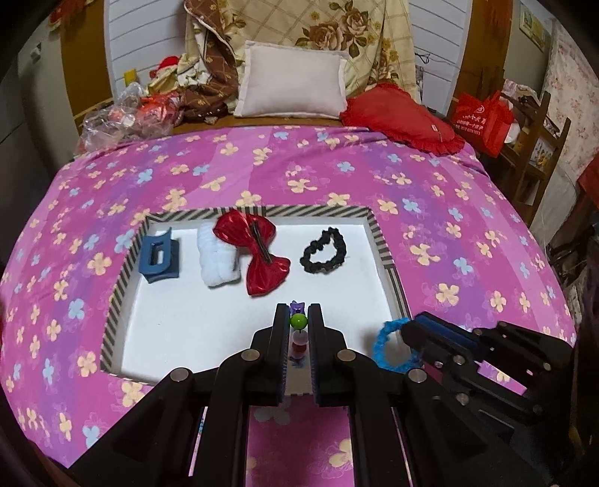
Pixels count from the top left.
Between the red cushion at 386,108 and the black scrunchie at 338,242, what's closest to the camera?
The black scrunchie.
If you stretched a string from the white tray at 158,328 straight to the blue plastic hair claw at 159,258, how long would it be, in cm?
10.2cm.
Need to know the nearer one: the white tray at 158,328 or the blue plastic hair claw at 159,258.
The white tray.
